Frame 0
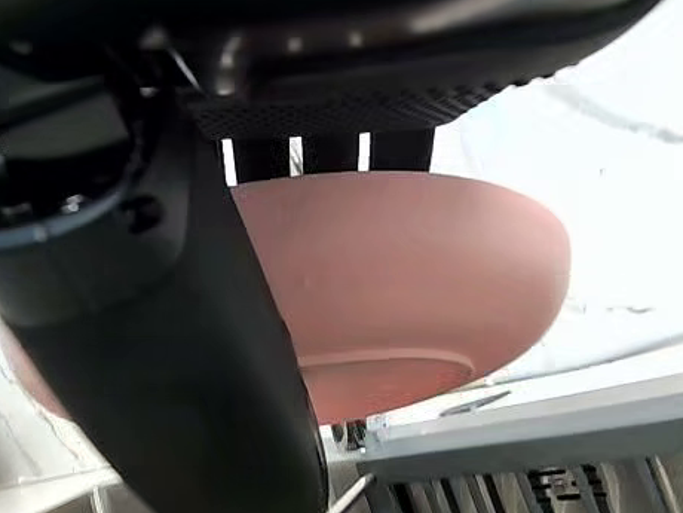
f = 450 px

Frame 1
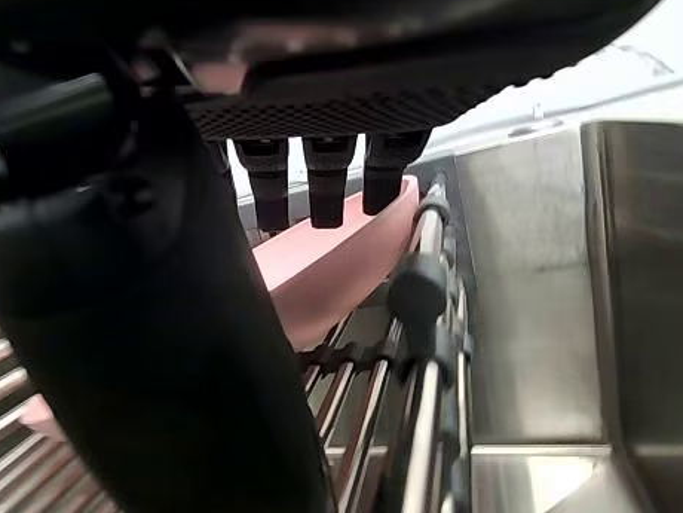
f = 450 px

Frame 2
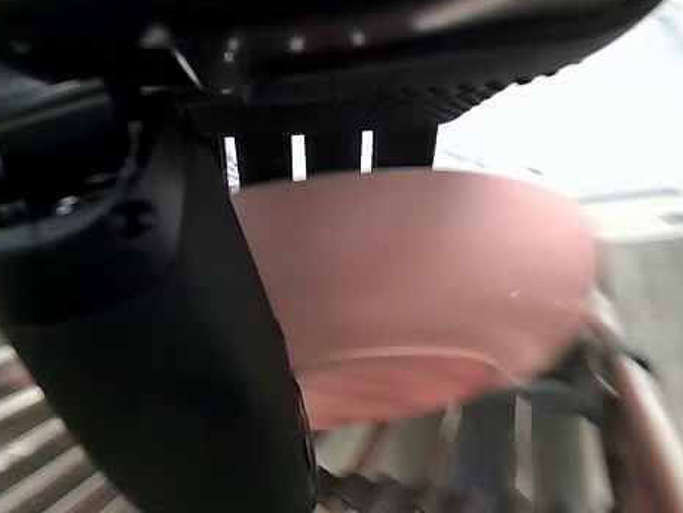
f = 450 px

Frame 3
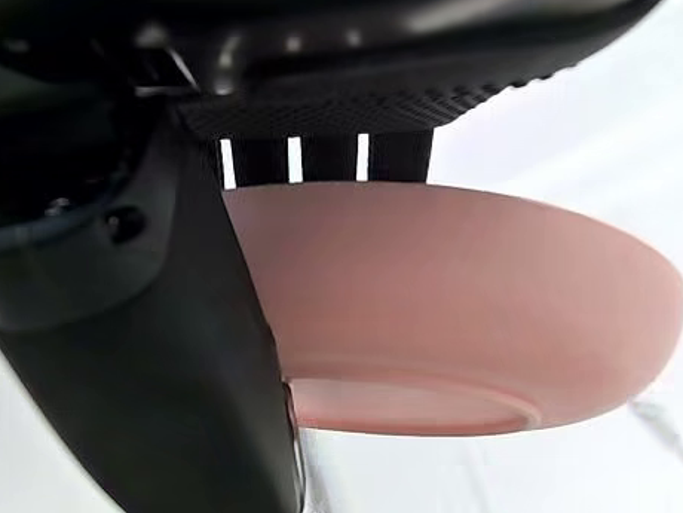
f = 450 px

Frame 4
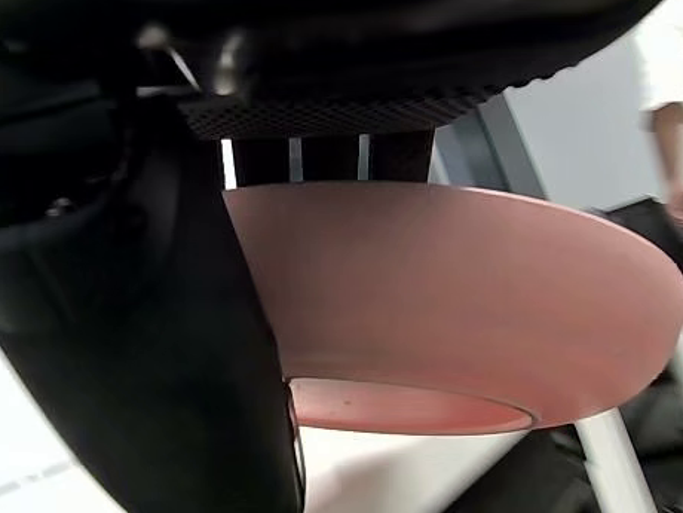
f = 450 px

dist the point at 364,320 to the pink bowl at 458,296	1.7 centimetres.
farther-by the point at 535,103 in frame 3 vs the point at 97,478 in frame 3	43.7 centimetres.
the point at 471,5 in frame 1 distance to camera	4.8 centimetres.
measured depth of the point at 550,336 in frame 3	9.0 centimetres.
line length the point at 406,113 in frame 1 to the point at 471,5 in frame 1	2.3 centimetres.
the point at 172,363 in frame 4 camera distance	5.9 centimetres.
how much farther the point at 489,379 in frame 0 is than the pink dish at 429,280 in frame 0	32.3 centimetres.
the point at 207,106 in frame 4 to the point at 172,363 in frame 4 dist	3.5 centimetres.
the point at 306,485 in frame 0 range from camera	7.8 centimetres.
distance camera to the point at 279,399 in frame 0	6.6 centimetres.
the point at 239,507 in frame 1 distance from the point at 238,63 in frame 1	6.2 centimetres.
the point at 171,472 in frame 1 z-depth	6.0 centimetres.
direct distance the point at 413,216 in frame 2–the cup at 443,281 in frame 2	1.4 centimetres.
